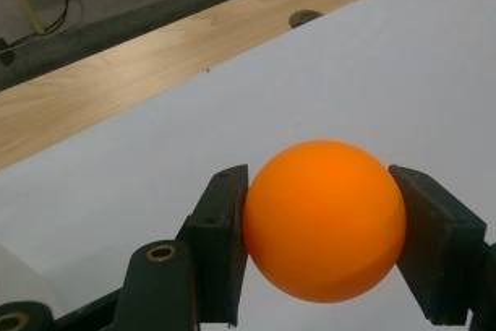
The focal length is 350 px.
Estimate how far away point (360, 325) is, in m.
0.227
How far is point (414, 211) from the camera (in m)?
0.089
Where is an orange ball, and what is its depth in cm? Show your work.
Position in the image: (323, 223)
Edge pixels: (243, 221), (404, 221)
Size in the image = 404 - 243 = 161 px
True size ≈ 4.1 cm
Distance from the camera = focal length * true size / size in the image = 350 * 4.1 / 161 = 8.9 cm
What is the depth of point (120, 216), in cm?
25.1
